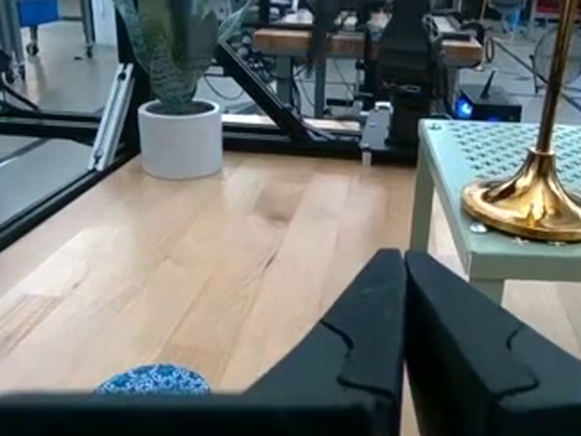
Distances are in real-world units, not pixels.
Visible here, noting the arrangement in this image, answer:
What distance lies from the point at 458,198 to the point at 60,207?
466mm

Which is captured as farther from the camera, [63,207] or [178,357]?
[63,207]

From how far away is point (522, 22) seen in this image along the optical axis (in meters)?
4.078

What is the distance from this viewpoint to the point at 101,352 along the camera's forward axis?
0.400 m

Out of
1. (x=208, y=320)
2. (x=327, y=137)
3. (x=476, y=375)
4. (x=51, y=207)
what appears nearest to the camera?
(x=476, y=375)

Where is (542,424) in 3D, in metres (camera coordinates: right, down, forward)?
(0.022, 0.018, 0.049)

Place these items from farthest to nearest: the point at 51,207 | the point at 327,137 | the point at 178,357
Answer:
1. the point at 327,137
2. the point at 51,207
3. the point at 178,357

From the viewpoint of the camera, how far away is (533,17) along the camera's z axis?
4047 mm

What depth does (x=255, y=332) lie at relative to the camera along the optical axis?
0.416 m

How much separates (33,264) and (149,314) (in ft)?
0.440

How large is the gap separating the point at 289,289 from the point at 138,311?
112 mm

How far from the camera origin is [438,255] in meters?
0.520

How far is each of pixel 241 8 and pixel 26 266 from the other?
1.165 feet

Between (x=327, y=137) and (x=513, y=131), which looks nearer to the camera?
(x=513, y=131)

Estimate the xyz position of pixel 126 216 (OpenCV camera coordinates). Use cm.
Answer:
(-16.0, -0.3, 59.8)

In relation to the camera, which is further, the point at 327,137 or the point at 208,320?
the point at 327,137

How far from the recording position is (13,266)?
50.5 centimetres

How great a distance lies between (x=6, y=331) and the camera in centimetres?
42.3

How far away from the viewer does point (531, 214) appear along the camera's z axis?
248mm

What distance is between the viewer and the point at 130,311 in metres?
0.443

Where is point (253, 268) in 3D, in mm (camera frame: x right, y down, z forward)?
(-29, 41, 500)

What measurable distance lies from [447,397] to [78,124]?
0.830 metres

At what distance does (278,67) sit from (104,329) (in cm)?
173.6
